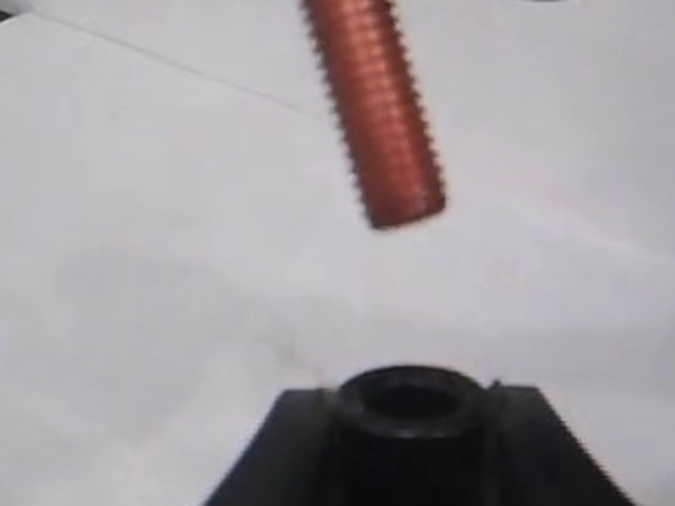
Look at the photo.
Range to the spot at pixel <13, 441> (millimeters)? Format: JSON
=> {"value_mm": 486}
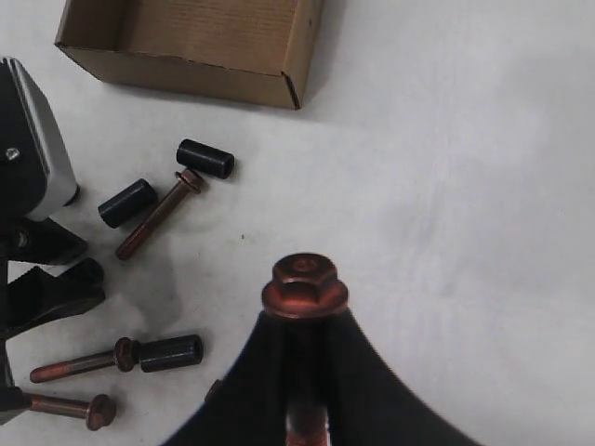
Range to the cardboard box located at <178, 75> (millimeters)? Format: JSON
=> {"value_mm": 282}
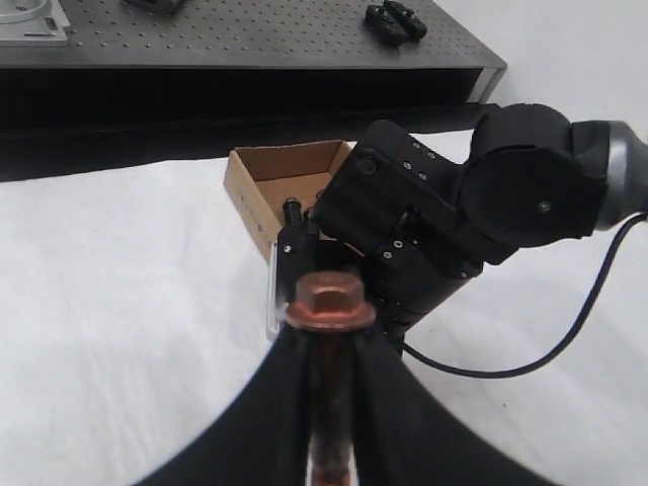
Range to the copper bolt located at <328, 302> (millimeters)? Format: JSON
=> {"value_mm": 108}
